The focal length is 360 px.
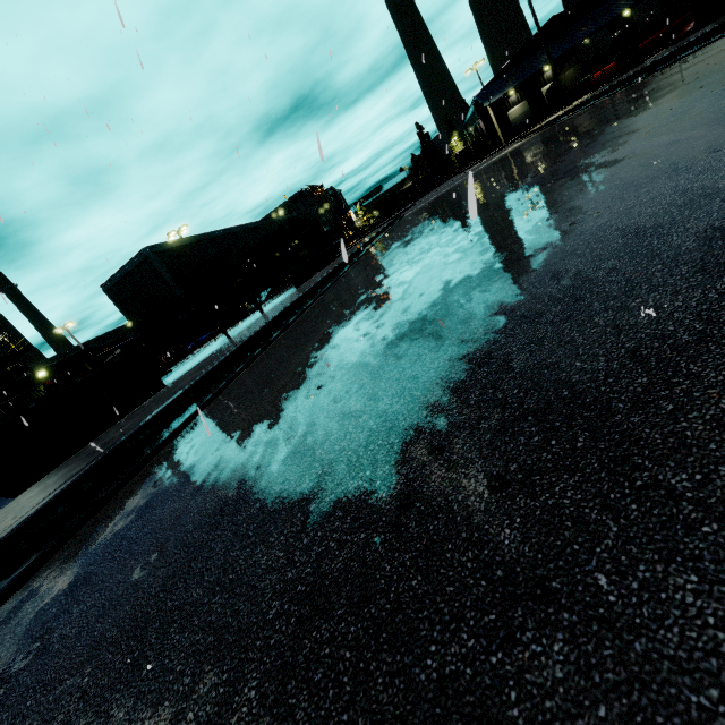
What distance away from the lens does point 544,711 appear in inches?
21.7

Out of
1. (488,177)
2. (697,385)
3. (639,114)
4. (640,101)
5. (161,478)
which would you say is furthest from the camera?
(488,177)

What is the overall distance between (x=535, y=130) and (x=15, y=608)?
107ft

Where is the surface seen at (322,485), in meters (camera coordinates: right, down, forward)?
(-0.16, 0.49, 1.45)

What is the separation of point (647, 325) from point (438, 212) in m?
11.1

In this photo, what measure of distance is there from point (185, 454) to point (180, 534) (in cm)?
141

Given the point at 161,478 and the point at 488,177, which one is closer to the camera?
the point at 161,478

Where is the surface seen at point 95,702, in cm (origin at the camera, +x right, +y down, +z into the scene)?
(-81, 104, 111)

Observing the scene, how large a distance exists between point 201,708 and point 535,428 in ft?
3.71

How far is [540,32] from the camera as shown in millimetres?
24219

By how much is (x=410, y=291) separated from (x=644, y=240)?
6.92ft

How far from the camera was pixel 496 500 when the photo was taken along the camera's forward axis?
0.93 metres

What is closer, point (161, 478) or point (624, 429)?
point (624, 429)

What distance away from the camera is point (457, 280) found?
3.02m

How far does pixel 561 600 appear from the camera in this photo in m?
0.66

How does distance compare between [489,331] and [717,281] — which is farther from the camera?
[489,331]

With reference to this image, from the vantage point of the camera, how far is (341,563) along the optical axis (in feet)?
3.41

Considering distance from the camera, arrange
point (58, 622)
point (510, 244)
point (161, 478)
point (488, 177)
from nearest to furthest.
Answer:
1. point (58, 622)
2. point (161, 478)
3. point (510, 244)
4. point (488, 177)

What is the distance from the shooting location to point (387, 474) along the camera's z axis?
4.19 ft

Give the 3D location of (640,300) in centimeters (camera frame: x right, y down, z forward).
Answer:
(102, -23, 133)

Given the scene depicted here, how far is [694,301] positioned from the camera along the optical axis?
3.80ft

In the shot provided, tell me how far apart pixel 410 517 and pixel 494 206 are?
5.62 meters

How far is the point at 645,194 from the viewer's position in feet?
7.47
